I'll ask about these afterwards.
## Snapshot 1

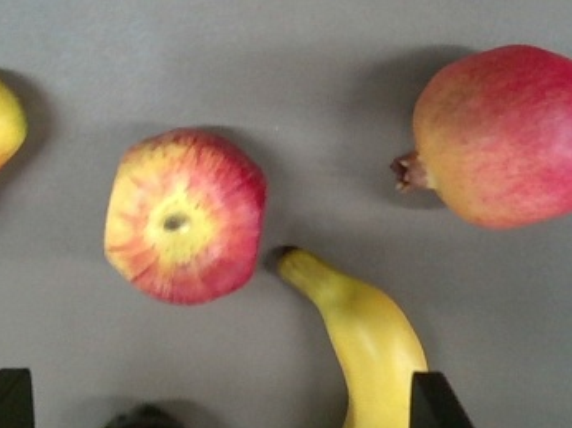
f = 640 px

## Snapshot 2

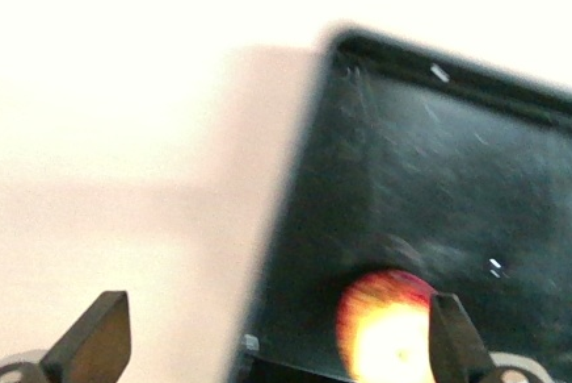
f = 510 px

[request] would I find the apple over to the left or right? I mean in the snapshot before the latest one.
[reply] left
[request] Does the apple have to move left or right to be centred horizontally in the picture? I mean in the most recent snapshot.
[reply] left
